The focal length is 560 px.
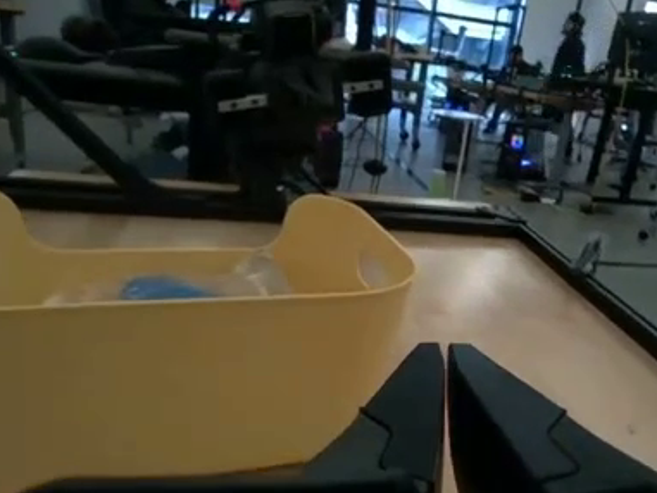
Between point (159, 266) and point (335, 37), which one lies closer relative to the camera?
point (159, 266)

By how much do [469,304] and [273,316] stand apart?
1.132 ft

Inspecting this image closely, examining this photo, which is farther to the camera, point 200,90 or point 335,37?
point 200,90

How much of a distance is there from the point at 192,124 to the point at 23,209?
48.3 centimetres

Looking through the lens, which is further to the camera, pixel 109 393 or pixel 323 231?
pixel 323 231

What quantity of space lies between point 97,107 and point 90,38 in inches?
9.35

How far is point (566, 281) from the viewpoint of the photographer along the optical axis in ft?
2.075

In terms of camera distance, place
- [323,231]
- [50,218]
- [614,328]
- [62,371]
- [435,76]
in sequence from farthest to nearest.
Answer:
[435,76], [50,218], [614,328], [323,231], [62,371]

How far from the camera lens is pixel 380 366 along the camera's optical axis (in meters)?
0.297

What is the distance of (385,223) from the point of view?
0.761 metres

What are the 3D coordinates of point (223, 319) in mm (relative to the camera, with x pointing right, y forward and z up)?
(-46, 252, -33)

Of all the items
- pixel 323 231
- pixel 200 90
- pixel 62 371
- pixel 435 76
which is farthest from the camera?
pixel 435 76

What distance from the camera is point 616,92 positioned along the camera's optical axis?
391.1 cm

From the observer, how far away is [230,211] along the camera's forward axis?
73.9 cm

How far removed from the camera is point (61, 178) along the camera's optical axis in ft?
2.637

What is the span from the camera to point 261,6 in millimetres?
574

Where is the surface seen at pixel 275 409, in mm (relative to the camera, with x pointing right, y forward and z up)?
(-26, 284, -83)

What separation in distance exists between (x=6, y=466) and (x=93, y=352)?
78mm

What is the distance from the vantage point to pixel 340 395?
29.0 centimetres

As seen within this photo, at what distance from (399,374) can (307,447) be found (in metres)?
0.237

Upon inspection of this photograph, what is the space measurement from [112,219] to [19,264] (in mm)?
297

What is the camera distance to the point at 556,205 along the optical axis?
4.391m

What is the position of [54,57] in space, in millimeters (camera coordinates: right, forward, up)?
(-563, 1235, 390)
